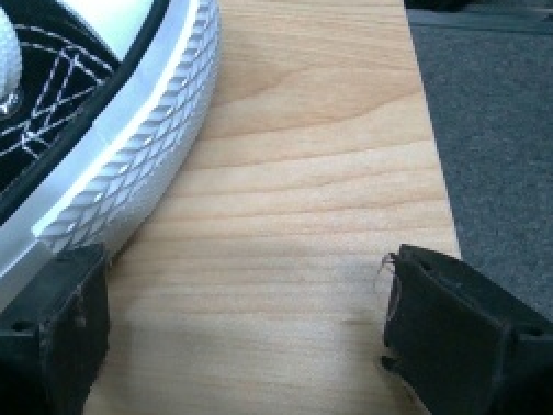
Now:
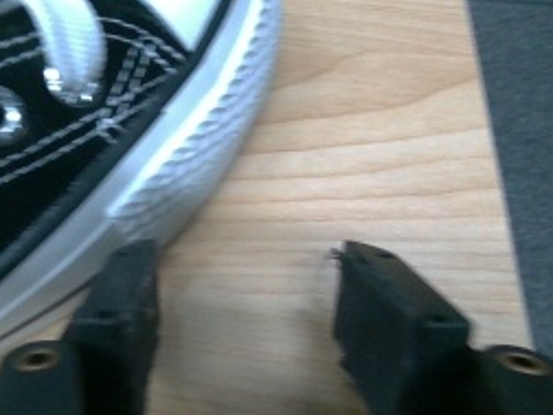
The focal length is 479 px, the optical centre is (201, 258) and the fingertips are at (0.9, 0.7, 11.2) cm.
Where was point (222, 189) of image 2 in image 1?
[164, 206]
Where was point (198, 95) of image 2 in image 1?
[133, 107]
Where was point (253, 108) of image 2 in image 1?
[192, 121]
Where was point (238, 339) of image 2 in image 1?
[184, 363]
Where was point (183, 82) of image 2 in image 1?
[115, 94]
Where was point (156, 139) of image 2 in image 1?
[85, 153]
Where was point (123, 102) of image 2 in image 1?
[46, 114]
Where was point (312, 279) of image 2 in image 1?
[260, 298]
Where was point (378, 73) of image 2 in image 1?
[324, 87]
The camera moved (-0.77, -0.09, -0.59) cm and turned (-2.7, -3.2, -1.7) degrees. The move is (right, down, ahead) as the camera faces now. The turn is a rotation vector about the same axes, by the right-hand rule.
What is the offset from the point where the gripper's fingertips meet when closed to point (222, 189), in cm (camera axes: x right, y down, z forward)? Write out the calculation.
Match in image 1: (164, 206)
Lens distortion: small
Without the rotation = (164, 206) rotated by (2.7, 3.2, 1.7) degrees = (193, 183)
Shift in x = 193 - 222 = -29 px
Pixels from centre = 193 - 201 = -8 px
Depth = (focal length × move right - pixels from centre × move ahead) / shift = (479 × (-0.77) - (-8) × (-0.59)) / (-29) = (-368.83 - 4.72) / (-29) = -373.55 / (-29) = 12.9 cm
Right of the camera = (x - centre x) × depth / focal length = (222 - 201) × 12.9 / 479 = 0.6 cm
Down from the camera = (y - centre y) × depth / focal length = (189 - 258) × 12.9 / 479 = -1.9 cm
From the fingertips = (right, down, depth) - fingertips = (0.6, -1.9, 12.9) - (0.9, 0.7, 11.2) = (-0.3, -2.6, 1.7) cm
Would closing now pinch that exact spot? no
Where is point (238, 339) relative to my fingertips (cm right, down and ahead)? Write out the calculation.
Match in image 1: (184, 363)
Lens distortion: small
Without the rotation = (184, 363) rotated by (2.7, 3.2, 1.7) degrees = (208, 339)
Shift in x = 208 - 238 = -30 px
Pixels from centre = 208 - 201 = 7 px
Depth = (focal length × move right - pixels from centre × move ahead) / shift = (479 × (-0.77) - 7 × (-0.59)) / (-30) = (-368.83 - (-4.13)) / (-30) = -364.7 / (-30) = 12.2 cm
Right of the camera = (x - centre x) × depth / focal length = (238 - 201) × 12.2 / 479 = 0.9 cm
Down from the camera = (y - centre y) × depth / focal length = (339 - 258) × 12.2 / 479 = 2.1 cm
From the fingertips = (right, down, depth) - fingertips = (0.9, 2.1, 12.2) - (0.9, 0.7, 11.2) = (0.0, 1.4, 1.0) cm
Would closing now pinch that exact spot? maybe
